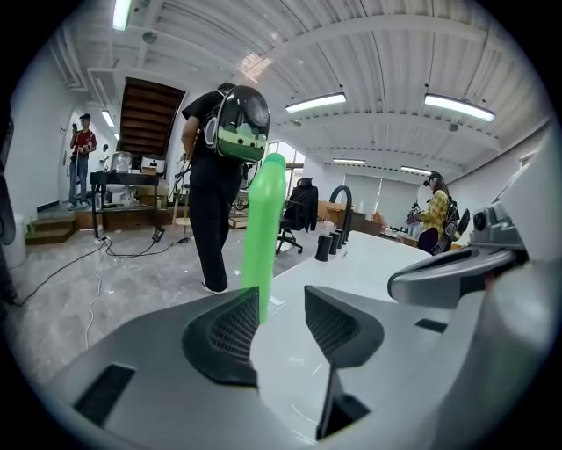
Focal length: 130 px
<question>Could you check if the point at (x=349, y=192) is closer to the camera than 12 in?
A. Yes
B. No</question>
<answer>B</answer>
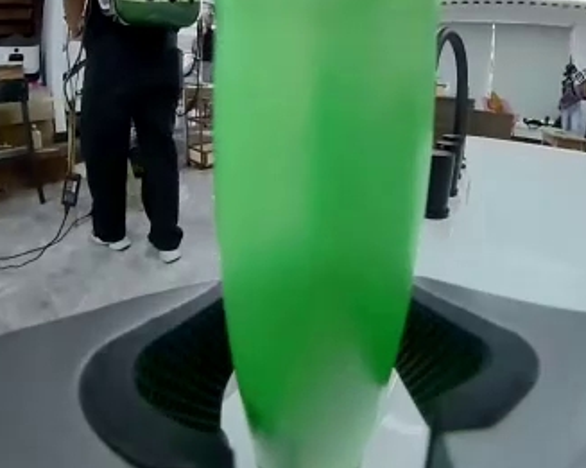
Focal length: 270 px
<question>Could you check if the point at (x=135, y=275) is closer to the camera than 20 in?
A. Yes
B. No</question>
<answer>B</answer>
